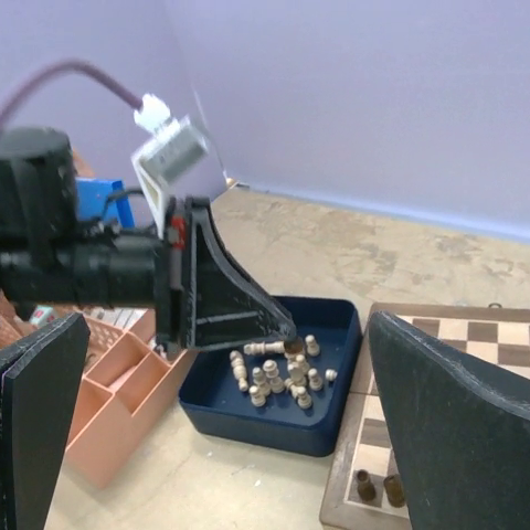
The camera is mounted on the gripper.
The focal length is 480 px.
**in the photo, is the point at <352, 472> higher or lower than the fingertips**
lower

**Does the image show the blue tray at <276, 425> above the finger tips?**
no

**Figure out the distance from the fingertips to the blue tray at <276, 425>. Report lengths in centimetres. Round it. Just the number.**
38

